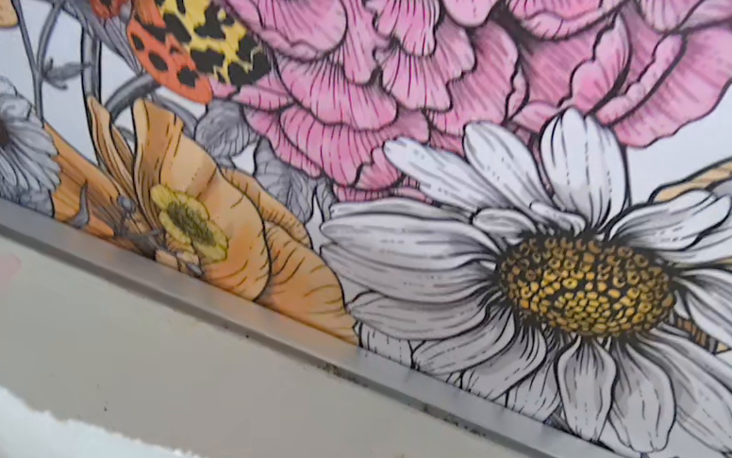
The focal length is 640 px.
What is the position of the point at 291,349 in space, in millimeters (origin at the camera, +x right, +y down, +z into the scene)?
(-52, 88, 485)

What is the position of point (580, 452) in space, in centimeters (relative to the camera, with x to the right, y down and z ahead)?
(15.9, 15.6, 43.5)

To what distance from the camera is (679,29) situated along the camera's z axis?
258 millimetres

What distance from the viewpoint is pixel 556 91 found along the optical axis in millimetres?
299

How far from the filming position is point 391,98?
34.6 cm

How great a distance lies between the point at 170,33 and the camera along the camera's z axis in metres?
0.393

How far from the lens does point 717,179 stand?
0.931 ft

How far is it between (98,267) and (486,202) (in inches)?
12.57

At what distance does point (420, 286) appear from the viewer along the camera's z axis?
424 mm

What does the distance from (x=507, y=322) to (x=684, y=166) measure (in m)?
0.158

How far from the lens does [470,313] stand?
0.418 metres

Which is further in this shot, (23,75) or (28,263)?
(28,263)

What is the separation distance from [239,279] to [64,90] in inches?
6.27

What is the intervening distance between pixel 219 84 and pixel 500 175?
0.170 m

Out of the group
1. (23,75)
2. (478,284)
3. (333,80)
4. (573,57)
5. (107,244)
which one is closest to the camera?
(573,57)

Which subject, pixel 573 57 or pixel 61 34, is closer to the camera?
pixel 573 57

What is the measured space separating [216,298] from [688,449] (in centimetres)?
36.8

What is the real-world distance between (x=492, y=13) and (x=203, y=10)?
0.527 feet

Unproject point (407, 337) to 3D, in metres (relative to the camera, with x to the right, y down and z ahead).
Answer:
(0.033, 0.077, 0.464)

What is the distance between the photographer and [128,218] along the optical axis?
52.8cm

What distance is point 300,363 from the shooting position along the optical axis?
46.4cm

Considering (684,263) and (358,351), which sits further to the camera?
(358,351)

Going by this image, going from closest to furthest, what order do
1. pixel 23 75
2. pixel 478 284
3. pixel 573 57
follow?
pixel 573 57 < pixel 478 284 < pixel 23 75
